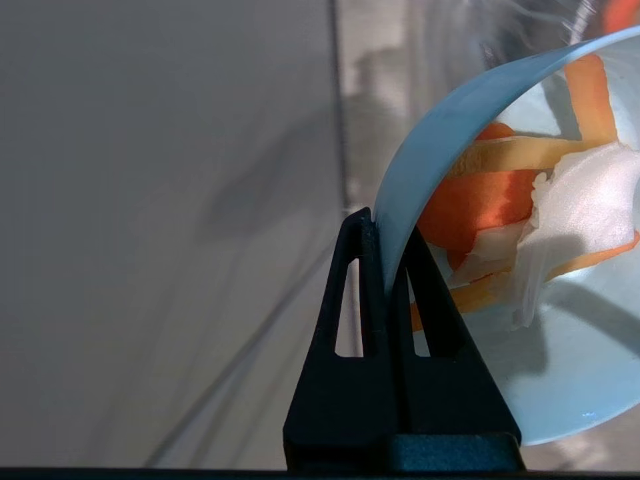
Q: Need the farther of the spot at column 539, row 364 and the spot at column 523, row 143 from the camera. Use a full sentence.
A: Comparing the spot at column 523, row 143 and the spot at column 539, row 364, the more distant object is the spot at column 539, row 364.
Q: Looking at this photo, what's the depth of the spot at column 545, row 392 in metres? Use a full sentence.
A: The distance between the lens and the spot at column 545, row 392 is 0.141 meters.
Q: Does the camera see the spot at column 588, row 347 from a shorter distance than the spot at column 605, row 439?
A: Yes
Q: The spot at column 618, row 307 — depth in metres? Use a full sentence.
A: The estimated depth of the spot at column 618, row 307 from the camera is 0.146 meters.
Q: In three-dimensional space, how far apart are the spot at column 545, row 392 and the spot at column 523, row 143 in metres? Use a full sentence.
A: From the spot at column 545, row 392 to the spot at column 523, row 143 it is 0.084 meters.
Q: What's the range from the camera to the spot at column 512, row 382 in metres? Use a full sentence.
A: Looking through the camera, the spot at column 512, row 382 is about 0.148 meters away.
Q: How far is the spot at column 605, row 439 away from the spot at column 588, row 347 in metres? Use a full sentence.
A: Measured in 3D, the distance from the spot at column 605, row 439 to the spot at column 588, row 347 is 0.503 meters.
